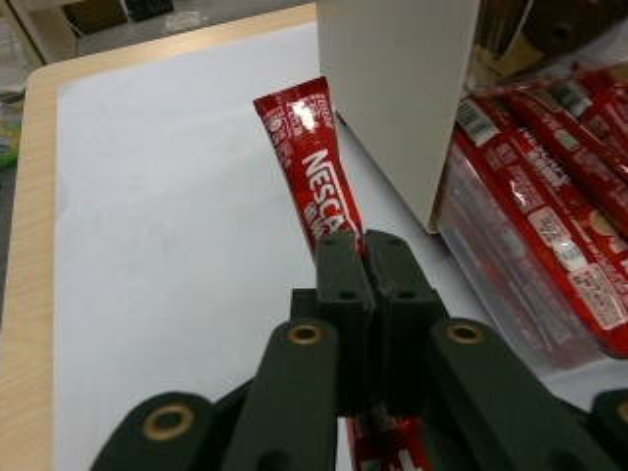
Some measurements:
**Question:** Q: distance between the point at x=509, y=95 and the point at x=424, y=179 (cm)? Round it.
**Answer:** My estimate is 7 centimetres.

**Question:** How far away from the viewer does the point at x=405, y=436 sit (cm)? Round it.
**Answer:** I'd estimate 9 centimetres.

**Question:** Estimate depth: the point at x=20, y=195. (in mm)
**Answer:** The camera is 336 millimetres from the point at x=20, y=195.

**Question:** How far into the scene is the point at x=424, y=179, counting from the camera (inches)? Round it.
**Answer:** That's 9 inches.

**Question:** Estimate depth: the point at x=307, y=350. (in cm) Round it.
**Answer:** 7 centimetres.

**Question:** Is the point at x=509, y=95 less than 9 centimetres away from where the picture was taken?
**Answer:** No

